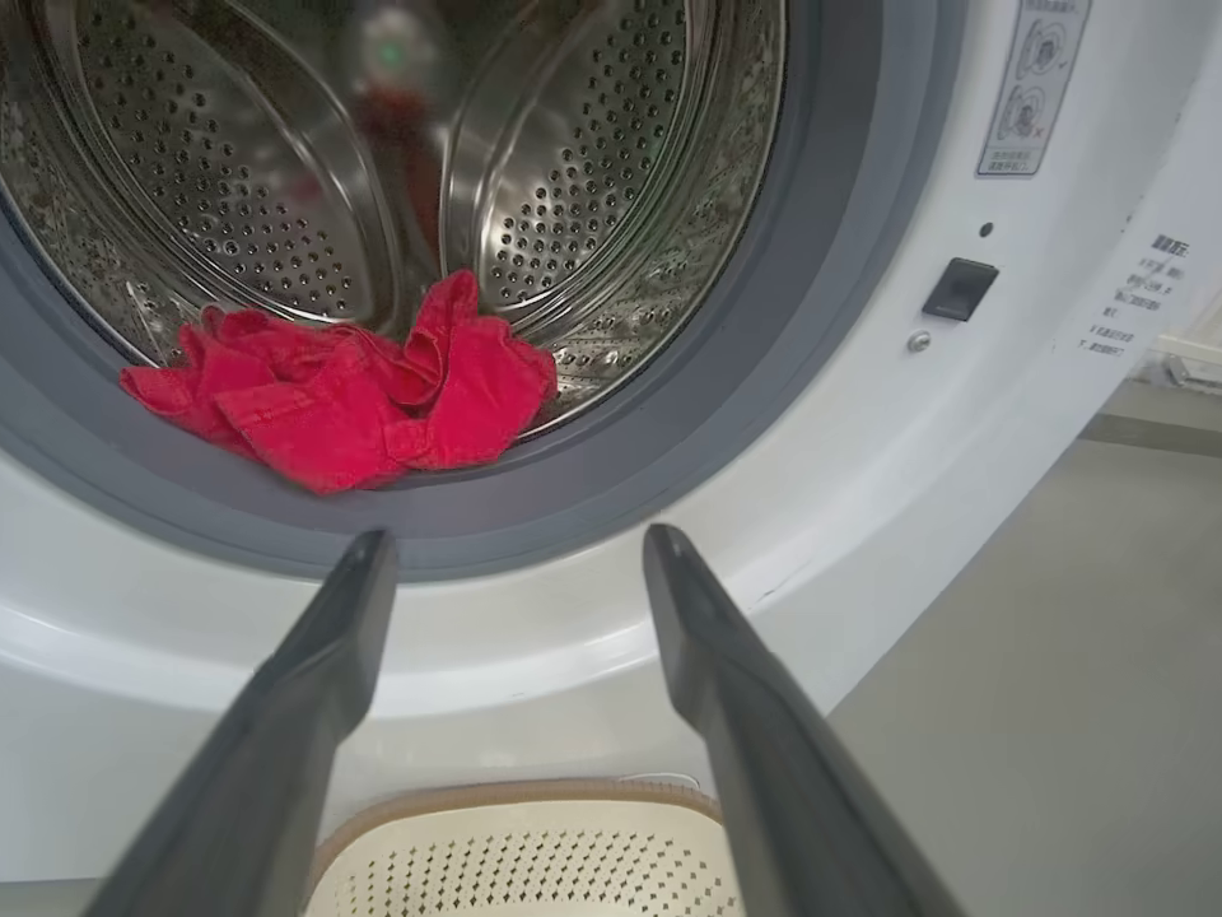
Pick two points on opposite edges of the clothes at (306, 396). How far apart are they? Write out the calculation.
Physical size ~ 18.4 cm
Opposite edges: (167, 418), (553, 359)
Size in pixels = sqrt((553 - 167)**2 + (418 - 359)**2) = 390 px
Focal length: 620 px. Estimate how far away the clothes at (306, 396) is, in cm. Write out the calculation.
Distance = focal length * physical size / size in pixels = 620 * 18.4 / 390 = 29.3 cm
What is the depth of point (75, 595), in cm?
25.4
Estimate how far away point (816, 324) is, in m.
0.23
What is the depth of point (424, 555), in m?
0.28
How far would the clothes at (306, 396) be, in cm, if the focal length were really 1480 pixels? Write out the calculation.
Distance = focal length * physical size / size in pixels = 1480 * 18.4 / 390 = 69.8 cm
